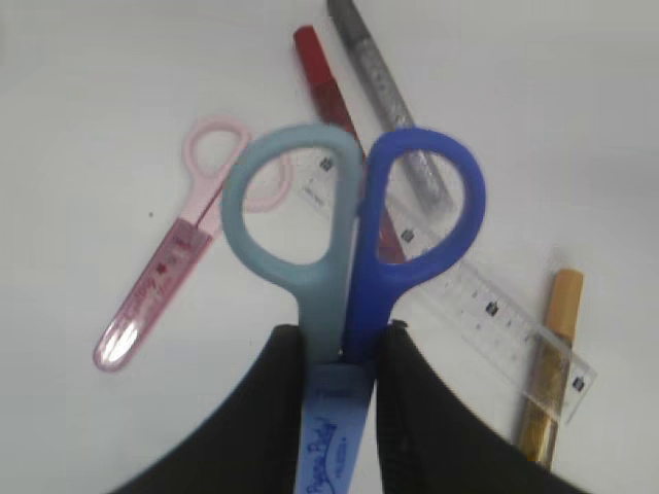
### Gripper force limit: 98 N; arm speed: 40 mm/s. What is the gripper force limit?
98 N

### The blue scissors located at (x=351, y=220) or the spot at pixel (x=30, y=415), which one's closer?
When the spot at pixel (x=30, y=415) and the blue scissors located at (x=351, y=220) are compared by distance to the camera, the closer is the blue scissors located at (x=351, y=220).

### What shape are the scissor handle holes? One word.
Oval

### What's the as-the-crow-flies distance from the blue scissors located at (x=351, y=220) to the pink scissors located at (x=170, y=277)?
The vector from the blue scissors located at (x=351, y=220) to the pink scissors located at (x=170, y=277) has a length of 5.6 inches.

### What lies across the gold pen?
The clear ruler

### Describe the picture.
A dark gripper holds blue scissors above a white surface with small pink scissors, a clear ruler and several pens or markers.

